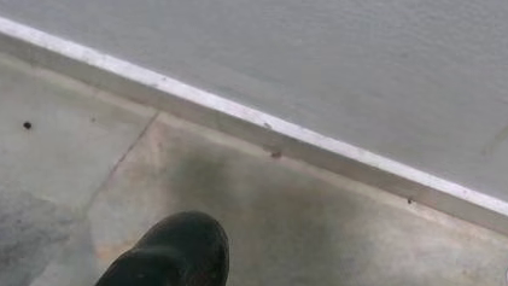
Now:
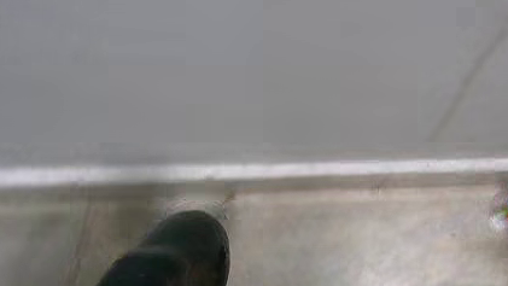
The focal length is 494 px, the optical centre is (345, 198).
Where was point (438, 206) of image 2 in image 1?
[461, 239]
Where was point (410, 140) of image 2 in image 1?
[457, 155]
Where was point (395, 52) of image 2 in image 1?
[470, 42]
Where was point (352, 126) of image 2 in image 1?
[410, 116]
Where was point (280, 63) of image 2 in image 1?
[368, 17]
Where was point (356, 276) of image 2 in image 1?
[360, 272]
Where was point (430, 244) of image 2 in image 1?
[439, 270]
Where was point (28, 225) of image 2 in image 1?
[98, 110]
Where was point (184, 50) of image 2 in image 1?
out of view
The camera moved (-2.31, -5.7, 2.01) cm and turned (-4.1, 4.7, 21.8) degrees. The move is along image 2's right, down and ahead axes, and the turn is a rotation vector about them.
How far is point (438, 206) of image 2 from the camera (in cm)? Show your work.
Match in image 1: (461, 239)
Lens distortion: small
Corrected for the turn = (461, 239) rotated by (4.1, -4.7, -21.8) degrees = (420, 166)
Parallax in y = 166 − 206 = -40 px
Pixels from centre = 166 − 198 = -32 px
Depth = (focal length × move down − pixels from centre × move ahead) / parallax = (494 × (-5.7) − (-32) × 2.01) / (-40) = (-2815.8 − (-64.32)) / (-40) = -2751.48 / (-40) = 68.8 cm
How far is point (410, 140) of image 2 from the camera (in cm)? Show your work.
Match in image 1: (457, 155)
Lens distortion: small
Corrected for the turn = (457, 155) rotated by (4.1, -4.7, -21.8) degrees = (387, 90)
Parallax in y = 90 − 140 = -50 px
Pixels from centre = 90 − 198 = -108 px
Depth = (focal length × move down − pixels from centre × move ahead) / parallax = (494 × (-5.7) − (-108) × 2.01) / (-50) = (-2815.8 − (-217.08)) / (-50) = -2598.72 / (-50) = 52.0 cm
